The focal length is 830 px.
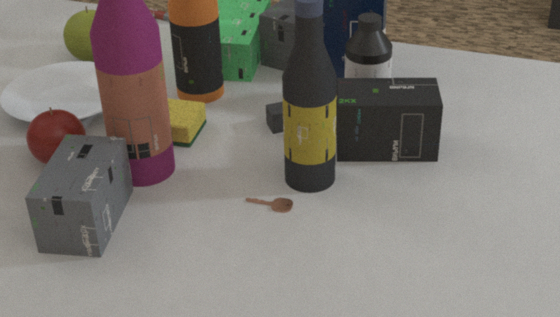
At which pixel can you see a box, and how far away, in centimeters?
[388,119], 98.1 centimeters

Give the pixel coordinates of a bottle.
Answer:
(309,104)

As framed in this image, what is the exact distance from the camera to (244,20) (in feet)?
4.009

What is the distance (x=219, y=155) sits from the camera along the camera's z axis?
1037 millimetres

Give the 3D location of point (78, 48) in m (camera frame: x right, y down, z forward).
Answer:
(-0.294, -0.161, 1.214)

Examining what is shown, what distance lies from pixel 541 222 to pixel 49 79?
70.2 centimetres

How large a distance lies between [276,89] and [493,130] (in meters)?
0.304

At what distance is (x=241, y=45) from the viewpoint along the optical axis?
115.9cm

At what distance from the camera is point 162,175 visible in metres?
0.990

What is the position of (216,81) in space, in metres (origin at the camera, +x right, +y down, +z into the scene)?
(-0.086, -0.105, 1.137)

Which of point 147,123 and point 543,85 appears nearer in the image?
point 147,123

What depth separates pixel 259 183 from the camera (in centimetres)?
98.6

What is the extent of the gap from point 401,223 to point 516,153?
0.674 ft

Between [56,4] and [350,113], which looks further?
[56,4]

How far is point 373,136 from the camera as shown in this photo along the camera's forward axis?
0.995 m

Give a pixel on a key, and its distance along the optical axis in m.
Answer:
(275, 205), 0.945 m

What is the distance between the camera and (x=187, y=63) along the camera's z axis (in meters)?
1.108

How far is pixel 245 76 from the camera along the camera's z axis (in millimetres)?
1186

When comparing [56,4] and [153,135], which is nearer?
[153,135]

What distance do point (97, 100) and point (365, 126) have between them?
392 mm
